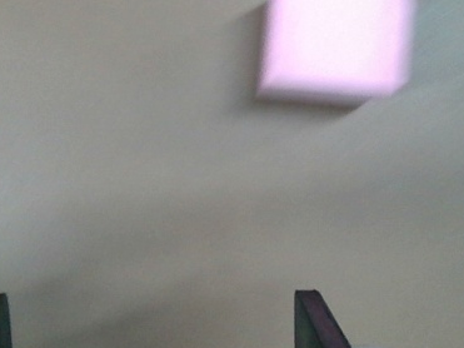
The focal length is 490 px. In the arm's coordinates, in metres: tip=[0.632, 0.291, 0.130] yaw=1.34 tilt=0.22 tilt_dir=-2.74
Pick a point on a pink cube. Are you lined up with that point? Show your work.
Pink cube: pixel (339, 20)
Going straight down, the gripper lands at: (194, 232)
Error right in the picture ≈ 0.079 m
Error up in the picture ≈ 0.111 m
Picture right, in the arm's axes = (cos(yaw), sin(yaw)) = (cos(1.34), sin(1.34)) = (0.229, 0.973)
Picture up, in the arm's axes = (-sin(yaw), cos(yaw)) = (-0.973, 0.229)
Move = error right * picture right + error up * picture up = 0.079 * (0.229, 0.973) + 0.111 * (-0.973, 0.229) = (-0.090, 0.102) m
Target = tip + move = (0.632, 0.291) + (-0.090, 0.102) = (0.542, 0.393) m
Distance to move = sqrt((-0.090)^2 + 0.102^2) = 0.136 m
Lined up (within 0.02 m)? 0.136 >= 0.02, so no
